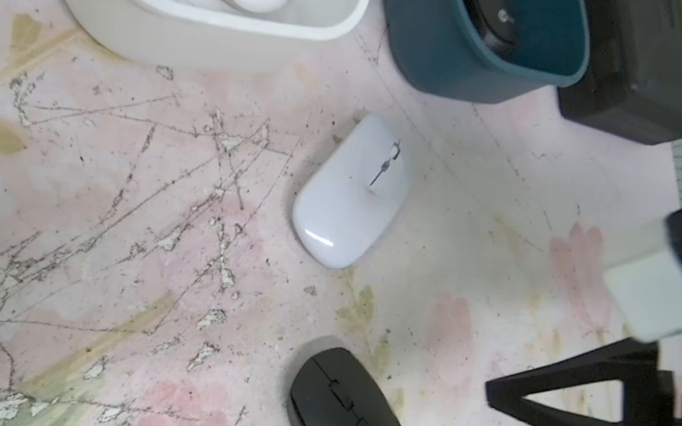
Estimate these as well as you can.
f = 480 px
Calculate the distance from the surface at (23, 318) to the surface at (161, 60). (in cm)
14 cm.

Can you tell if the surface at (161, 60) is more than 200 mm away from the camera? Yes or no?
Yes.

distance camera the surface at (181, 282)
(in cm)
24 cm.

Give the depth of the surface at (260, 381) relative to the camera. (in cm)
26 cm.

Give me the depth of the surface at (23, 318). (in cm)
19 cm.

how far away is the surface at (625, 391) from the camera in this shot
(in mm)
255 mm.

